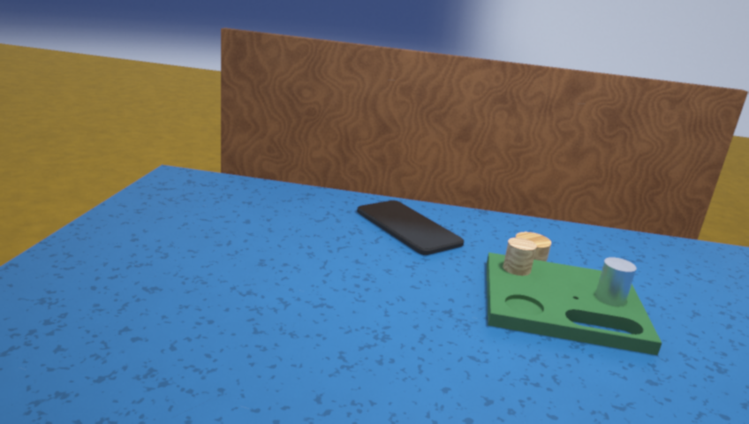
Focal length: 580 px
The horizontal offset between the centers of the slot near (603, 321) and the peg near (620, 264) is 5.3 cm.
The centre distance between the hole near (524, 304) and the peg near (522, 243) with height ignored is 7.6 cm.
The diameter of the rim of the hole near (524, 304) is 3.8 cm.
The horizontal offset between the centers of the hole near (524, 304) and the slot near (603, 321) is 7.5 cm.
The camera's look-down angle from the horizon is 22°.
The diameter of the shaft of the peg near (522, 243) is 3.0 cm.
